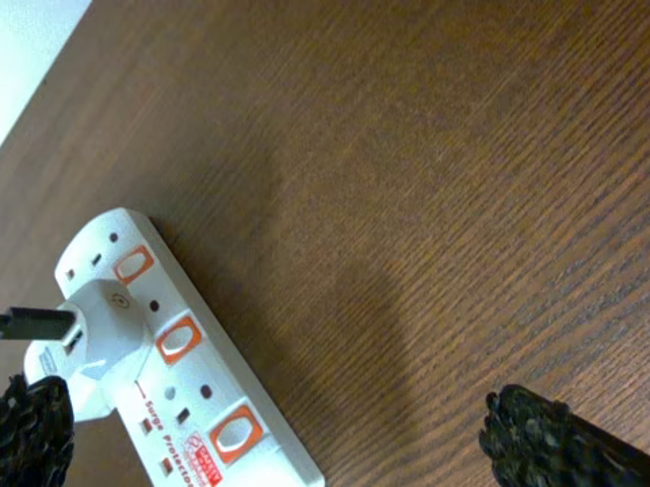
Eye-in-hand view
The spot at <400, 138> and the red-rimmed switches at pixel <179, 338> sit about 6 inches from each other.
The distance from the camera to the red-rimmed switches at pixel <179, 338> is 8 inches.
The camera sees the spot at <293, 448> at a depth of 8 inches.
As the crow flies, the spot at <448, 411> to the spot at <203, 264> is 6 inches.
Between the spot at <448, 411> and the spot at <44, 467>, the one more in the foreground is the spot at <44, 467>.
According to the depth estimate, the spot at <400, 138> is 8 inches from the camera.
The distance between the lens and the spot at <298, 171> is 9 inches.
